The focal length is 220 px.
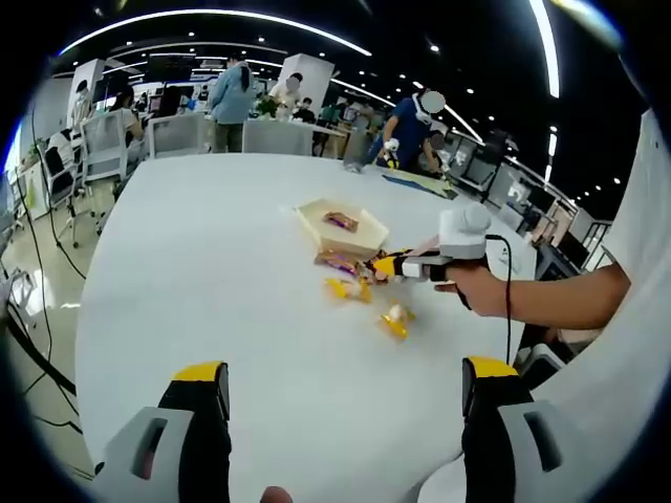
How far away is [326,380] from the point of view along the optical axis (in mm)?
232

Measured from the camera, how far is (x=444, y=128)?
4.97 m

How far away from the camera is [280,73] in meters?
4.32

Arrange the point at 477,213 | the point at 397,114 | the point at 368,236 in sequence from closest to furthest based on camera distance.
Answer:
1. the point at 477,213
2. the point at 368,236
3. the point at 397,114

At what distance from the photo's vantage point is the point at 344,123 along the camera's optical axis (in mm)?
4602

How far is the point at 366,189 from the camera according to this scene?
0.86 m

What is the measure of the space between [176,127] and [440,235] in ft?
5.90

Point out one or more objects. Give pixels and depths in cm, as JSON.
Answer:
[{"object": "tray", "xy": [316, 217], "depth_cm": 51.9}]

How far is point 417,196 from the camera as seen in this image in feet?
3.46

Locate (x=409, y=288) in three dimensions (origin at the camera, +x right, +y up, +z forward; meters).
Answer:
(0.134, -0.058, 0.421)

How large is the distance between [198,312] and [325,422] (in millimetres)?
209

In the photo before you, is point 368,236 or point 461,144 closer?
point 368,236

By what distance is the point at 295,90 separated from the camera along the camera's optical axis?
3.04 m

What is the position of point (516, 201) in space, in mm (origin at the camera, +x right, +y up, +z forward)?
(4619, 1513, 4369)

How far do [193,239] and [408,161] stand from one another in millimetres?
1691

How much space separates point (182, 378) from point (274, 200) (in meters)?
0.54

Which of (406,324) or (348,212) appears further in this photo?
(348,212)

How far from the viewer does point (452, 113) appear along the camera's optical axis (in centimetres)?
446.0
